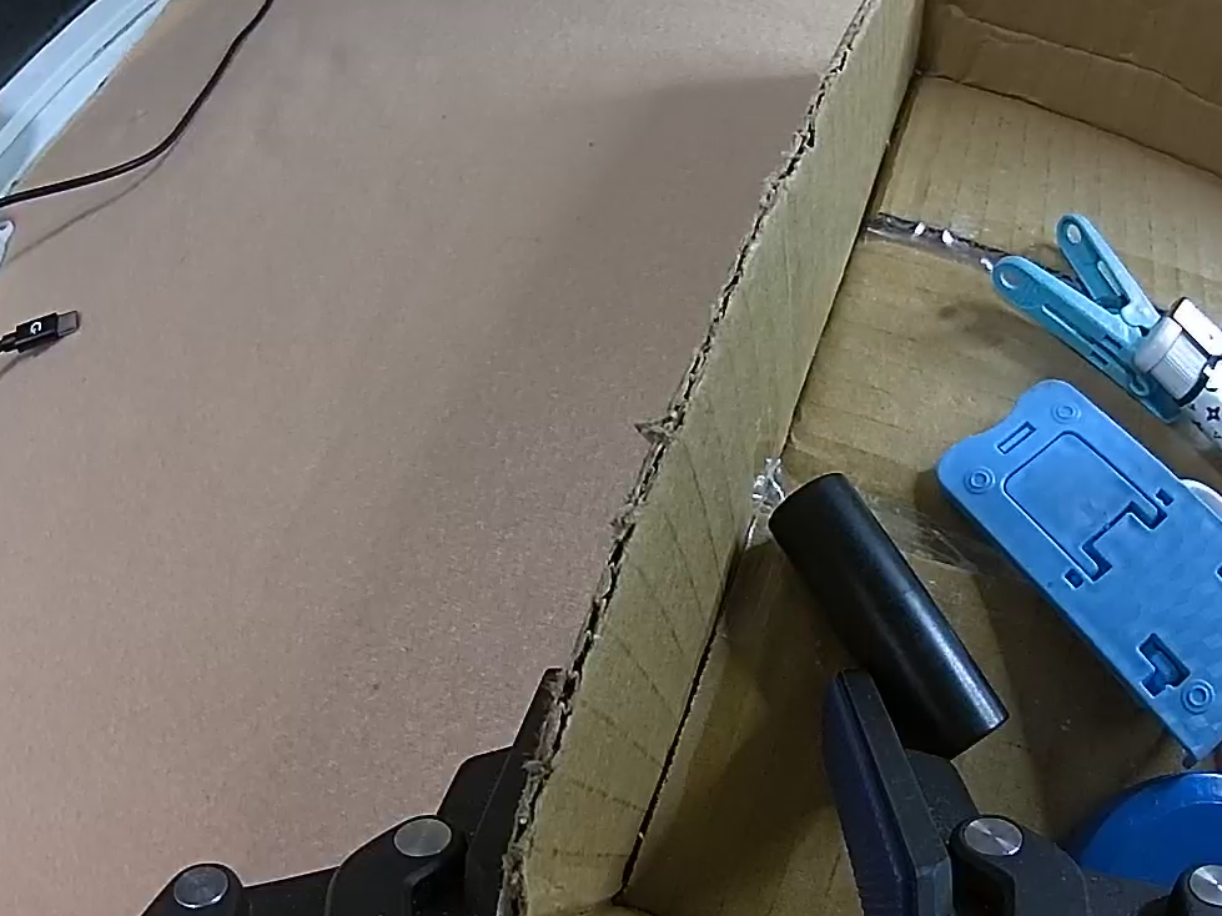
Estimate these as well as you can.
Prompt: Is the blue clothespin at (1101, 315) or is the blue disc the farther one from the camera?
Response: blue clothespin

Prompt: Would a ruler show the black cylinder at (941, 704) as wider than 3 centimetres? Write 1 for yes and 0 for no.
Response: 0

